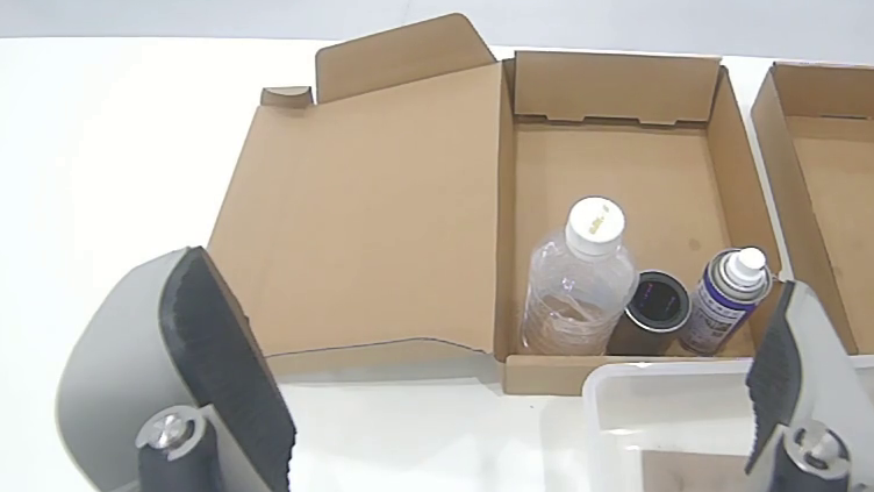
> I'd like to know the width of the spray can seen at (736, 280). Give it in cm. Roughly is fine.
4 cm
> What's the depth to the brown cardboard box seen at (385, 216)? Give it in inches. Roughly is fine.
Estimated at 19 in.
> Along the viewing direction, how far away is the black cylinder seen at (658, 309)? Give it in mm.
It's about 412 mm away.
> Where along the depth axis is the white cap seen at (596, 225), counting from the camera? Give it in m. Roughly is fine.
Somewhere near 0.30 m.
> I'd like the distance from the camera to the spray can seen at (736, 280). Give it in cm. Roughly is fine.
37 cm, roughly.
